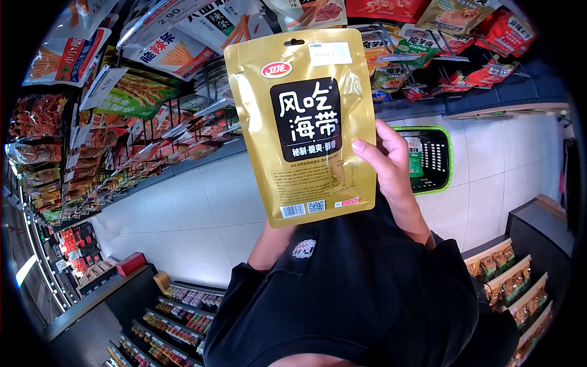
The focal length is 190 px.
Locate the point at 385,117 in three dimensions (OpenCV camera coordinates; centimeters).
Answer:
(64.4, -48.3, 111.4)

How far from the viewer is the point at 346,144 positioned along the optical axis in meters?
0.232

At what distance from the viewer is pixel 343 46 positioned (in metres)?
0.175

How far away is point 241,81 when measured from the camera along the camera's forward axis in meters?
0.186

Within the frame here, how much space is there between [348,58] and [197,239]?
2149 millimetres

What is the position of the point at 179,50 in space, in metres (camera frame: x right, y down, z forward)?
(-0.225, -0.277, 0.253)

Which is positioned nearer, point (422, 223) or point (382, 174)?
point (382, 174)

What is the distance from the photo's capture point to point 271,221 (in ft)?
0.946

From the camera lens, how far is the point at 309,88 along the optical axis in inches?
7.72

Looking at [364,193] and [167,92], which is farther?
[167,92]

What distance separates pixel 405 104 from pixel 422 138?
10.11 inches

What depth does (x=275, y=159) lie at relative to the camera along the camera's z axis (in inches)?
9.13

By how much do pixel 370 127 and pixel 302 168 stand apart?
0.103m

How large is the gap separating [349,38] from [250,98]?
145 mm

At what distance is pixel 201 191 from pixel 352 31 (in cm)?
166.5

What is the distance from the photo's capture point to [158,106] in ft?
1.332

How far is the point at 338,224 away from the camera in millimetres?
318

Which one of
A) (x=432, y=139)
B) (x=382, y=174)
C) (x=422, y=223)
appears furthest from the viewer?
(x=432, y=139)

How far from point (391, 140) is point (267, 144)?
159mm

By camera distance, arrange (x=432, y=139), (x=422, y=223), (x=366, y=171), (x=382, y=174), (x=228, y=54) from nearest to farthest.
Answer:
(x=228, y=54) → (x=382, y=174) → (x=366, y=171) → (x=422, y=223) → (x=432, y=139)

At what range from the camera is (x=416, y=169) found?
106.4 centimetres

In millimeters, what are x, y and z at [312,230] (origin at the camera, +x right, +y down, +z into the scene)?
(38, 78, 338)

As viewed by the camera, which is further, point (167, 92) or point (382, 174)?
point (167, 92)
